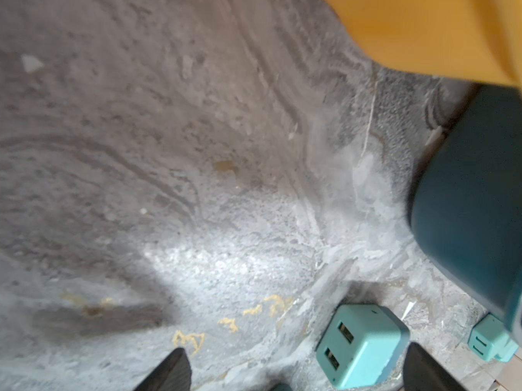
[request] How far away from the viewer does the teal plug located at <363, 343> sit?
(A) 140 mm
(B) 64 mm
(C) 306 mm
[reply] A
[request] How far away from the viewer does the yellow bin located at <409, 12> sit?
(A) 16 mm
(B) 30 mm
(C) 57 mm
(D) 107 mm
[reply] C
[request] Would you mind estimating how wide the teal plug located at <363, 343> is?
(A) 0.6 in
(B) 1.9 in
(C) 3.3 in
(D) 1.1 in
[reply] B
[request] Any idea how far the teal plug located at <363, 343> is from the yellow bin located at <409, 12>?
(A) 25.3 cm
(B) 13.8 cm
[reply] B
